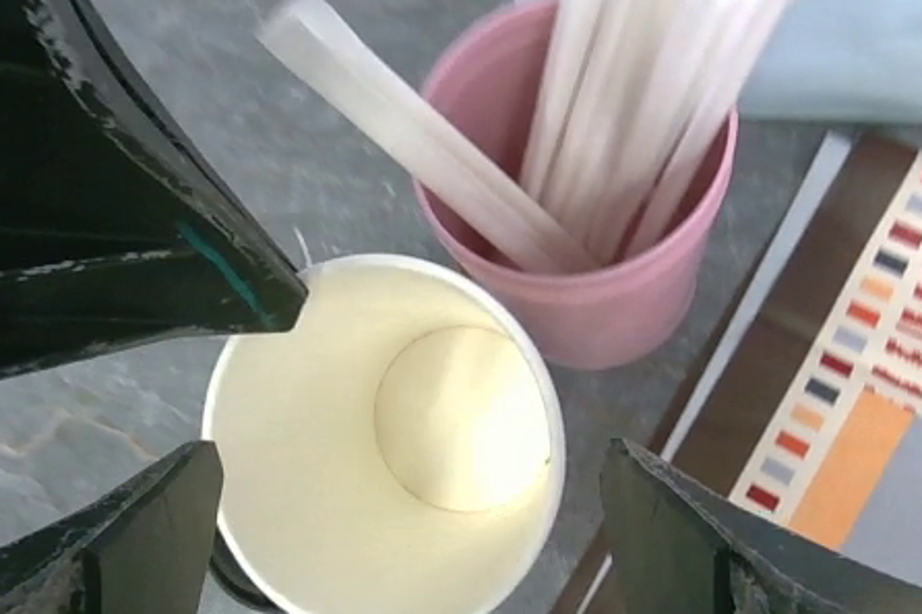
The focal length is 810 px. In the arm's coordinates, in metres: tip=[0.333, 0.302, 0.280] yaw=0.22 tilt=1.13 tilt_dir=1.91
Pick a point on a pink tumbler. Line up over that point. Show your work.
Pink tumbler: at (600, 319)
Where the gripper would land: (493, 495)
Error right in the image ≈ 0.034 m
Error up in the image ≈ 0.068 m
Image right, in the arm's axes = (cos(yaw), sin(yaw)) = (cos(0.22), sin(0.22)) = (0.976, 0.218)
Image up, in the arm's axes = (-sin(yaw), cos(yaw)) = (-0.218, 0.976)
Move = error right × image right + error up × image up = 0.034 × (0.976, 0.218) + 0.068 × (-0.218, 0.976) = (0.018, 0.074) m
Target = tip + move = (0.333, 0.302) + (0.018, 0.074) = (0.351, 0.376) m
Distance to move = √(0.018² + 0.074²) = 0.076 m
Lined up to begin with (within 0.02 m)? 0.076 ≥ 0.02, so no
